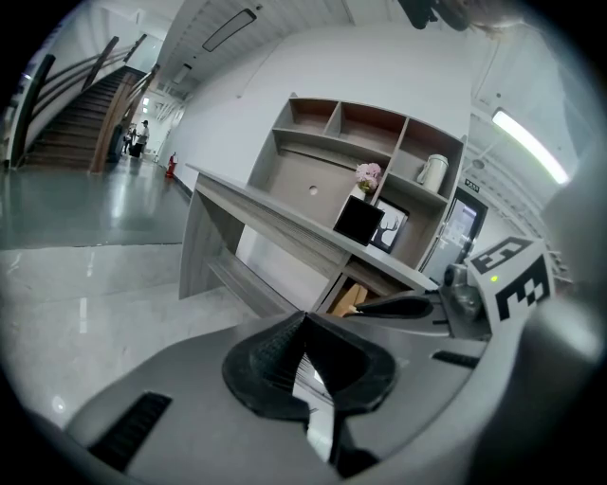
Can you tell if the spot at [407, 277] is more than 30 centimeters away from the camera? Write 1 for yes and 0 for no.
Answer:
0
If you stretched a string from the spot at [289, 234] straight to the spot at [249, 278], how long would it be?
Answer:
Approx. 49.5 centimeters
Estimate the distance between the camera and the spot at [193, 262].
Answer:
Approx. 63.0 centimeters
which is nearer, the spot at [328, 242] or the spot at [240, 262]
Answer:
The spot at [328, 242]
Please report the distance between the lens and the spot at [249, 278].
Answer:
Approx. 68.9 centimeters
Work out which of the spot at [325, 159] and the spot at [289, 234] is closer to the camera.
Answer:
The spot at [289, 234]
